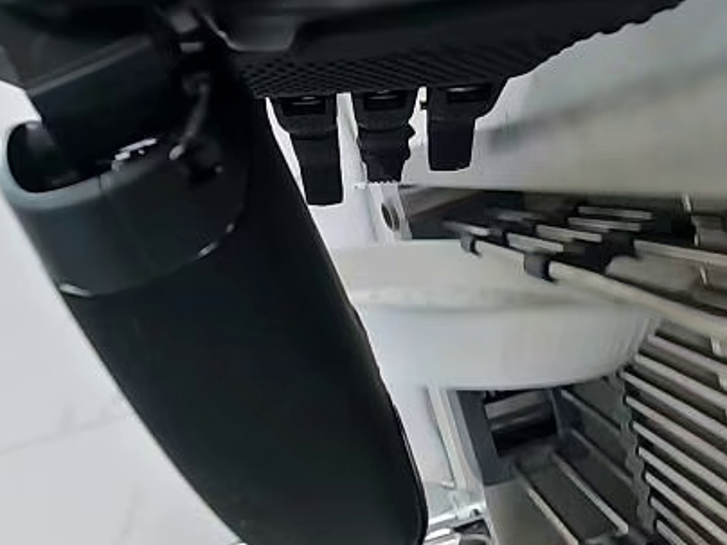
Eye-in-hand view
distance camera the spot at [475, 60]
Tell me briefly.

That's 65 mm.

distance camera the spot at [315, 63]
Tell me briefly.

That's 65 mm.

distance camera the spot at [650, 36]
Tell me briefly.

That's 106 mm.

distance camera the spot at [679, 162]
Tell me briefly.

That's 107 mm.

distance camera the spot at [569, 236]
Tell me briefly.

That's 182 mm.

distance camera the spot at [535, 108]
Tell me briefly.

That's 165 mm.

